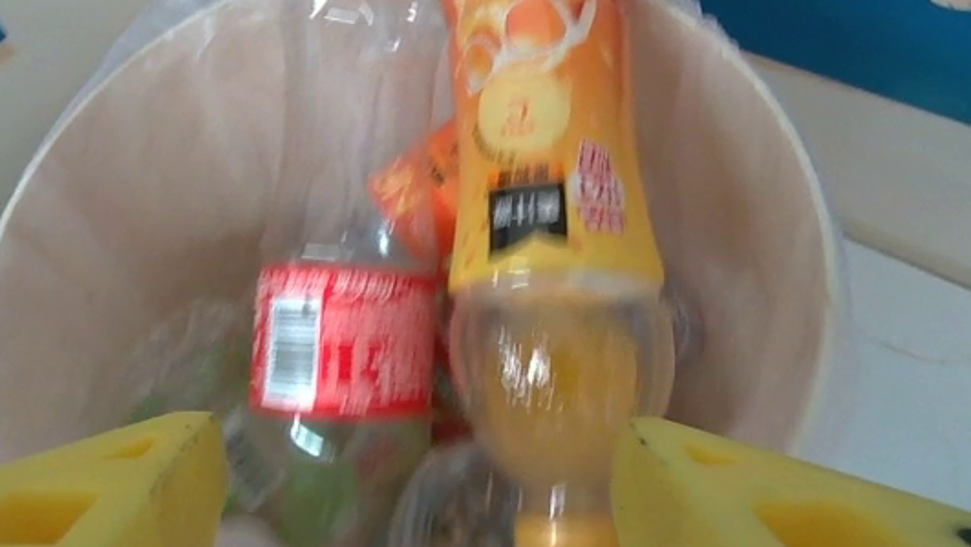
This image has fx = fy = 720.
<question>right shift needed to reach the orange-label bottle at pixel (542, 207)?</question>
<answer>Yes.</answer>
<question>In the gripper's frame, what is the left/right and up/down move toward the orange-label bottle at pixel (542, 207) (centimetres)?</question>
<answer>Right 3.4 cm and down 2.1 cm.</answer>
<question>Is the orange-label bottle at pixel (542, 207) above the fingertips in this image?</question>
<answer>Yes.</answer>
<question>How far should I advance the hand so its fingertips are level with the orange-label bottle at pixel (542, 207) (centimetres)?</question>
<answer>Approximately 10.6 cm.</answer>
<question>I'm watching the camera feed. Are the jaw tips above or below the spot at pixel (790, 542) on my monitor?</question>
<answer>Above.</answer>
